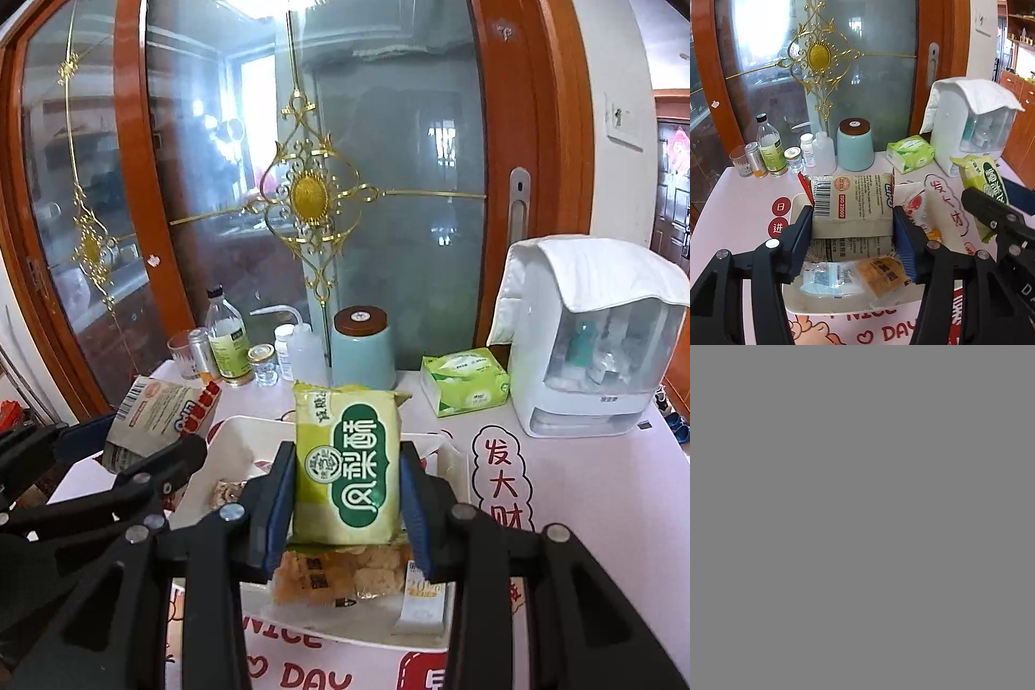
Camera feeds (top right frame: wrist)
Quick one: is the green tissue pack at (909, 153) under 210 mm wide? Yes.
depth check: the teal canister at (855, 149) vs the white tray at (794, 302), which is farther The teal canister is more distant.
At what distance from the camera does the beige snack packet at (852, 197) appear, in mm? About 115 mm from the camera.
